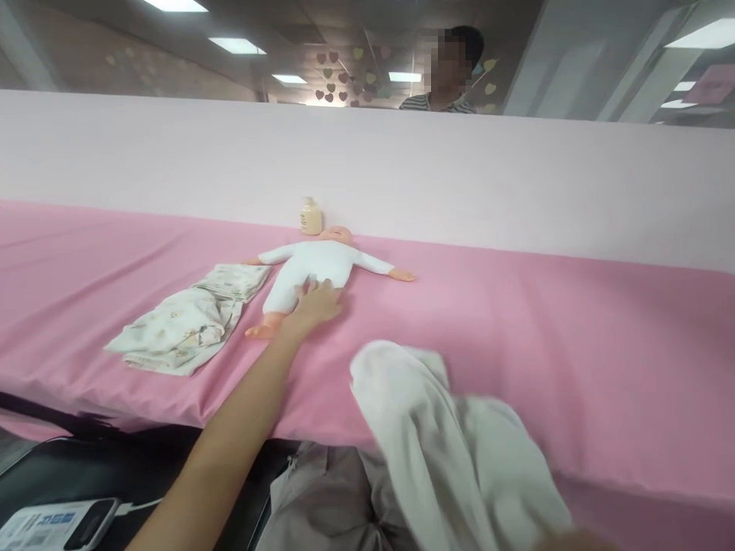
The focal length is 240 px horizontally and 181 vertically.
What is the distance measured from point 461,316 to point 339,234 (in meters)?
0.43

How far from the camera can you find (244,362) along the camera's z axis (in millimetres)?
362

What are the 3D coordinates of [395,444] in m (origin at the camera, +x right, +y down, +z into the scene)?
(0.029, 0.226, 0.241)

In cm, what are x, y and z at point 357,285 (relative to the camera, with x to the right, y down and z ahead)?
(-2.5, 3.3, 59.7)

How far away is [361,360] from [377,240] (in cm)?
65.5

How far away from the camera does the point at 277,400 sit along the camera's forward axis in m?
0.29

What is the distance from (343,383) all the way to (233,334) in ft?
0.70

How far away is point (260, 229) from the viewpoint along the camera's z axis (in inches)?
36.53

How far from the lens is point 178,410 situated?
11.74 inches

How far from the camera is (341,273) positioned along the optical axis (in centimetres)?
55.4

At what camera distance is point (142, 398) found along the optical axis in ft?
1.00

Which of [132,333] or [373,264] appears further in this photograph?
[373,264]

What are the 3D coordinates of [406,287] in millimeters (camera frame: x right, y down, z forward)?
(98, 41, 604)

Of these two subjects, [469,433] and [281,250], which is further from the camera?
[281,250]

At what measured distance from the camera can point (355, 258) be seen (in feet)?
2.09

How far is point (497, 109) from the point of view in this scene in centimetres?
172.9

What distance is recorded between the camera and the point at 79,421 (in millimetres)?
531

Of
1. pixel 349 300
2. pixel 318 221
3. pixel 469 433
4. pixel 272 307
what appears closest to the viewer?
pixel 469 433

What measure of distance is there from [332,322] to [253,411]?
0.23m

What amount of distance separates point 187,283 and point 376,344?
48.6 centimetres

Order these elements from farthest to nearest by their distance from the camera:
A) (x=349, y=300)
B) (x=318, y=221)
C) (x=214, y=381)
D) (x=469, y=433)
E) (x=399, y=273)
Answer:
(x=318, y=221), (x=399, y=273), (x=349, y=300), (x=214, y=381), (x=469, y=433)

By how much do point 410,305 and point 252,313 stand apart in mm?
328

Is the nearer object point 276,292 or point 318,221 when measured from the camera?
point 276,292
